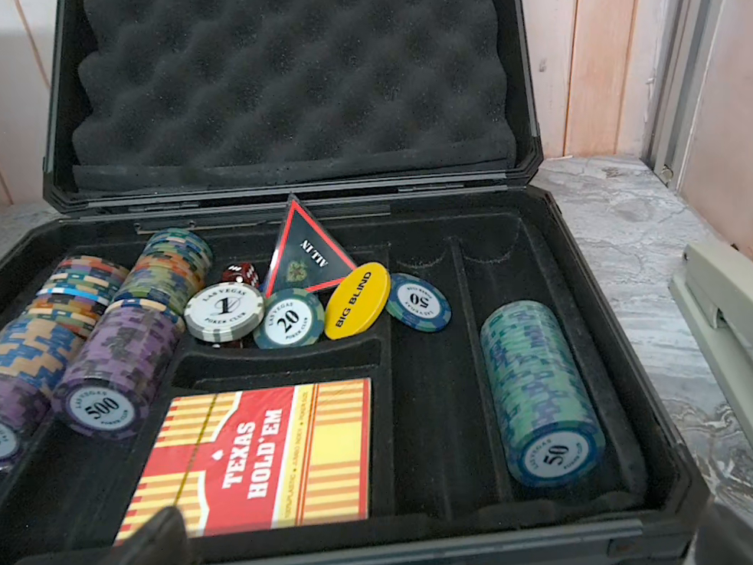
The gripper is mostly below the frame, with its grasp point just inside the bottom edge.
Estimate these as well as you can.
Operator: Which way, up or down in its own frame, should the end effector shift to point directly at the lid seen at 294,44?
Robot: up
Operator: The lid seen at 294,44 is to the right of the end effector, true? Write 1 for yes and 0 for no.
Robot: 0
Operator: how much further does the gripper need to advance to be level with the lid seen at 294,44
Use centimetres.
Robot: 34.3 centimetres
